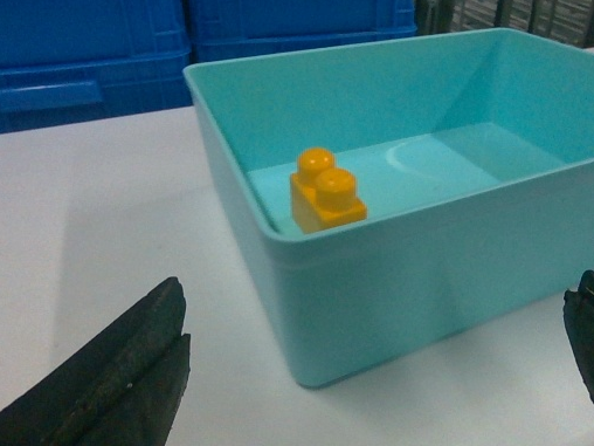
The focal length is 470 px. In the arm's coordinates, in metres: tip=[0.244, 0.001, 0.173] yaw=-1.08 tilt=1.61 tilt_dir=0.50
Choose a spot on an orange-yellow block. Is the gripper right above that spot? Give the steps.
Orange-yellow block: pixel (326, 190)
Where the gripper would land: below the image
Offset right in the image ≈ -0.016 m
Offset up in the image ≈ 0.167 m
Image right, in the arm's axes = (cos(yaw), sin(yaw)) = (cos(-1.08), sin(-1.08)) = (0.471, -0.882)
Image up, in the arm's axes = (-sin(yaw), cos(yaw)) = (0.882, 0.471)
Move = offset right · image right + offset up · image up = -0.016 · (0.471, -0.882) + 0.167 · (0.882, 0.471) = (0.140, 0.093) m
Goal = tip + move = (0.244, 0.001) + (0.140, 0.093) = (0.384, 0.094) m
Length of the move = √(0.140² + 0.093²) = 0.168 m
Lined up (within 0.02 m)? 0.168 ≥ 0.02, so no
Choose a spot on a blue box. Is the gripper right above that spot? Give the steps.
Blue box: pixel (448, 270)
Where the gripper would land: below the image
Offset right in the image ≈ 0.042 m
Offset up in the image ≈ 0.095 m
Image right, in the arm's axes = (cos(yaw), sin(yaw)) = (cos(-1.08), sin(-1.08)) = (0.471, -0.882)
Image up, in the arm's axes = (-sin(yaw), cos(yaw)) = (0.882, 0.471)
Move = offset right · image right + offset up · image up = 0.042 · (0.471, -0.882) + 0.095 · (0.882, 0.471) = (0.104, 0.008) m
Goal = tip + move = (0.244, 0.001) + (0.104, 0.008) = (0.348, 0.009) m
Length of the move = √(0.104² + 0.008²) = 0.104 m
Lined up (within 0.02 m)? 0.104 ≥ 0.02, so no
